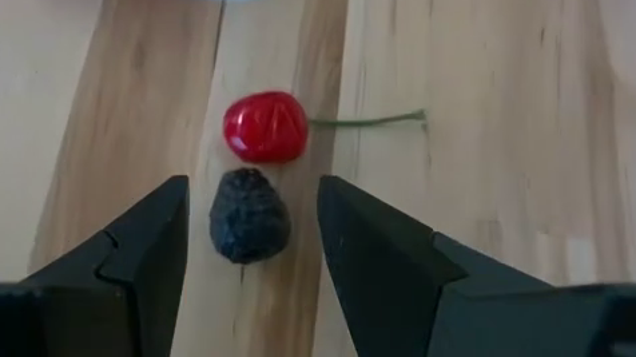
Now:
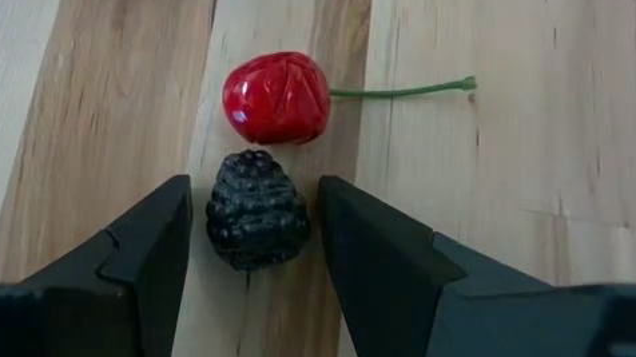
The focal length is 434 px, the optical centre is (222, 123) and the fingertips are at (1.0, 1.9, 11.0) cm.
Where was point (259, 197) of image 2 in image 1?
[250, 204]
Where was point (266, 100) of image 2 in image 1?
[256, 129]
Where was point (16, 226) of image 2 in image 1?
[54, 229]
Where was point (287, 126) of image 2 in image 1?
[273, 149]
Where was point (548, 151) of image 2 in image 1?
[487, 170]
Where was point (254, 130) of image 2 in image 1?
[247, 152]
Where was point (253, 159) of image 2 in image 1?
[246, 175]
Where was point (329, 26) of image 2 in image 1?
[309, 67]
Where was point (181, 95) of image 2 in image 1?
[188, 123]
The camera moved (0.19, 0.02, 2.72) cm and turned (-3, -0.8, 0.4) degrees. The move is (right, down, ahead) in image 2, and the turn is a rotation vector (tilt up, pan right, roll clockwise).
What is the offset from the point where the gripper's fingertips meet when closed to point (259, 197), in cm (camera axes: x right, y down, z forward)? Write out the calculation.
Same point in image 1: (250, 204)
Lens distortion: small
With the camera's turn undone = (250, 204) rotated by (3, 0.8, -0.4) degrees = (256, 181)
Shift in y = 181 - 197 = -16 px
Pixels from centre = 181 - 123 = 58 px
Depth = (focal length * move down - pixels from centre * move ahead) / shift = (434 * 0.02 - 58 * 2.72) / (-16) = (8.68 - 157.76) / (-16) = -149.08 / (-16) = 9.3 cm
Right of the camera = (x - centre x) * depth / focal length = (259 - 222) * 9.3 / 434 = 0.8 cm
Down from the camera = (y - centre y) * depth / focal length = (197 - 123) * 9.3 / 434 = 1.6 cm
Offset = (right, down, depth) - fingertips = (0.8, 1.6, 9.3) - (1.0, 1.9, 11.0) = (-0.2, -0.3, -1.7) cm
Between the fingers? yes
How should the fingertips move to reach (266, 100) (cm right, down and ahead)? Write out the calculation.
Same point in image 1: (256, 129)
Lens distortion: small
With the camera's turn undone = (256, 129) rotated by (3, 0.8, -0.4) degrees = (262, 106)
Shift in y = 106 - 100 = 6 px, too small to triangulate
Estimated depth ≈ 9.8 cm
Right of the camera = (x - centre x) * depth / focal length = (266 - 222) * 9.8 / 434 = 1.0 cm
Down from the camera = (y - centre y) * depth / focal length = (100 - 123) * 9.8 / 434 = -0.5 cm
Offset = (right, down, depth) - fingertips = (1.0, -0.5, 9.8) - (1.0, 1.9, 11.0) = (0.0, -2.4, -1.2) cm
Between the fingers? no
